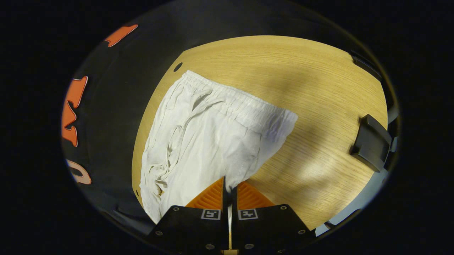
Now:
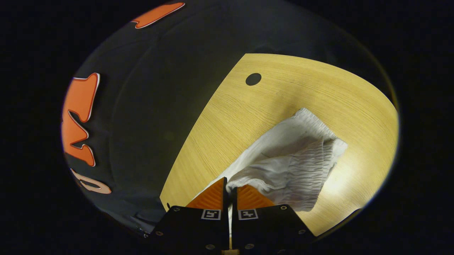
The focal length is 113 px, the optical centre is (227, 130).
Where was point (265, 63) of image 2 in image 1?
[188, 54]
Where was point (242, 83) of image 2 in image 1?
[171, 72]
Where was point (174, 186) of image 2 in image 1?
[135, 166]
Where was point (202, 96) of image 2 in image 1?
[149, 87]
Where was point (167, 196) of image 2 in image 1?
[134, 180]
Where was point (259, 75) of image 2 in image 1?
[181, 63]
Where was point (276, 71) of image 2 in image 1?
[191, 58]
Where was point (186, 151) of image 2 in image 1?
[140, 130]
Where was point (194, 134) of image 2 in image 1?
[144, 116]
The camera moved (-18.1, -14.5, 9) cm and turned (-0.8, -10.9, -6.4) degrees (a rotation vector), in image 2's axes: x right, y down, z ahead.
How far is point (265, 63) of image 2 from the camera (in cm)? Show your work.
Match in image 1: (188, 54)
Lens distortion: too large to triangulate
Depth ≈ 30.4 cm
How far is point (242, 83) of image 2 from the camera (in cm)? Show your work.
Match in image 1: (171, 72)
Lens distortion: too large to triangulate
Depth ≈ 34.4 cm
